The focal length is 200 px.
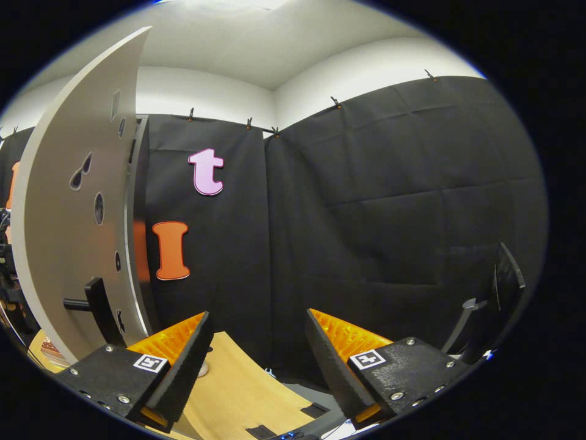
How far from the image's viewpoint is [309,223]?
1.404ft

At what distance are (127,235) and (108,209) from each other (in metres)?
0.051

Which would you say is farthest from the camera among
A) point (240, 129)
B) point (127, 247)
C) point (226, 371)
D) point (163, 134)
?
point (240, 129)

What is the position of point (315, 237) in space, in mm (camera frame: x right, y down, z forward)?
(50, 42, 417)

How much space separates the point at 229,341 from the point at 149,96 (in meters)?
0.823

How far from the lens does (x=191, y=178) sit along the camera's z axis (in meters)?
0.364

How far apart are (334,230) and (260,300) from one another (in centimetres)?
29.6

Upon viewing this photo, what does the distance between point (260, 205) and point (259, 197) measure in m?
0.023

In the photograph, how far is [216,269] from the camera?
1.311ft

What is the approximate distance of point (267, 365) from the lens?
496 millimetres

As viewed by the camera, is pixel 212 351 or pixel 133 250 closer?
pixel 133 250

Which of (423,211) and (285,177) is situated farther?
(285,177)

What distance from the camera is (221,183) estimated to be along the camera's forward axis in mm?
415

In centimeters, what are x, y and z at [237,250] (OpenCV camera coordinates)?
(-13.0, 8.1, 43.8)

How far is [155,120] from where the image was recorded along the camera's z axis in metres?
0.312

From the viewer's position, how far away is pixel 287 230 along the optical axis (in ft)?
1.536

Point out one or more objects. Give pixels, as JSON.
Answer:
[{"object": "wooden table", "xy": [231, 392]}, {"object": "stand", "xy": [493, 305]}]

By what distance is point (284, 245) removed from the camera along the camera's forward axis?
0.475m
